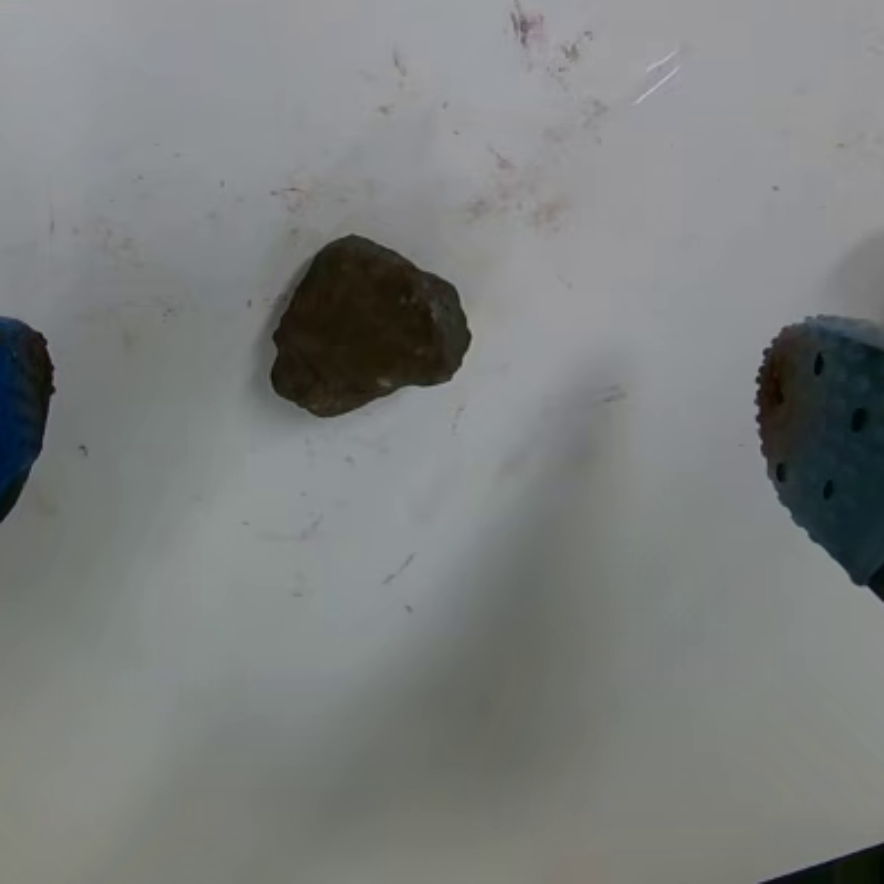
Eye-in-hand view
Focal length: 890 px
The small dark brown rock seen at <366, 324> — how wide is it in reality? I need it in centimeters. about 2.6 cm
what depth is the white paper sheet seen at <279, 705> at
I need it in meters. about 0.159 m
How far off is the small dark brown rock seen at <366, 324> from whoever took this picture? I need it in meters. about 0.122 m
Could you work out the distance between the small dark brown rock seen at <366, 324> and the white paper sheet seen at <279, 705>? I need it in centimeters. about 7.8 cm
